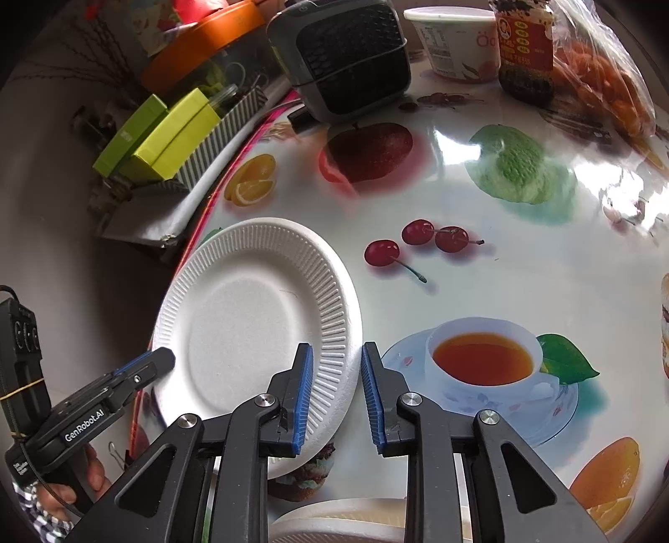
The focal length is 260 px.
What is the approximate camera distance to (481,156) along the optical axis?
0.146 m

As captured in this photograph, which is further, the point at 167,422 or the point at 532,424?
the point at 167,422

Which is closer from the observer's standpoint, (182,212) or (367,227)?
(367,227)

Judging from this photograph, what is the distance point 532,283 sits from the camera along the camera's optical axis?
10.5 cm

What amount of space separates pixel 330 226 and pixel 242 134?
30.7 cm

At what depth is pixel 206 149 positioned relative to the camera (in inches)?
11.99

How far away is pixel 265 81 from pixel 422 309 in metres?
0.551

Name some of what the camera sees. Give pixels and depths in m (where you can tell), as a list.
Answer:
- white tub (456,45)
- plate (251,317): 0.161 m
- red-labelled jar (527,50)
- fruit-print table (480,267): 0.121 m

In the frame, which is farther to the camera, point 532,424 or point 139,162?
point 139,162

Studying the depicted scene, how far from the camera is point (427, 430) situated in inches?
2.44

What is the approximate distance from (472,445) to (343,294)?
0.304 feet

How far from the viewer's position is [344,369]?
11.7 cm

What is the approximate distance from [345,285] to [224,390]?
10.5cm

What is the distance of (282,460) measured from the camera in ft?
0.347

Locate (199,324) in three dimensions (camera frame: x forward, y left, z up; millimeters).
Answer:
(178, 104, -31)

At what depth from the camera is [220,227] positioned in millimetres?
221

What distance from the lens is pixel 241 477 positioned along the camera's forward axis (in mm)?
45

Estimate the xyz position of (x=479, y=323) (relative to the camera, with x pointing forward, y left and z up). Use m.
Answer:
(0.111, -0.071, -0.019)
